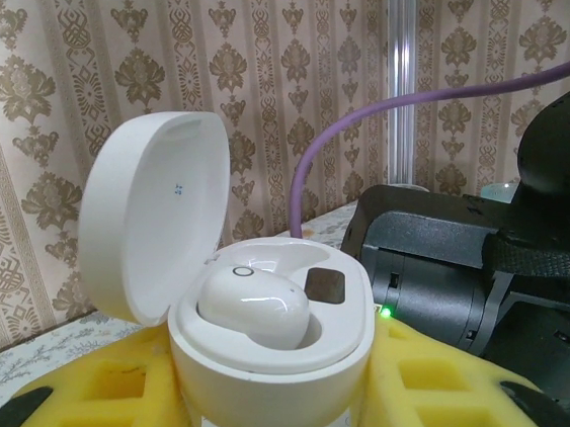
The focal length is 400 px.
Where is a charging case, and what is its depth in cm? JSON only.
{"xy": [155, 200], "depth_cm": 8.2}
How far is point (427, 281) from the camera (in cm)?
15.9
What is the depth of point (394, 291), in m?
0.158
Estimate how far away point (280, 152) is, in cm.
70.7
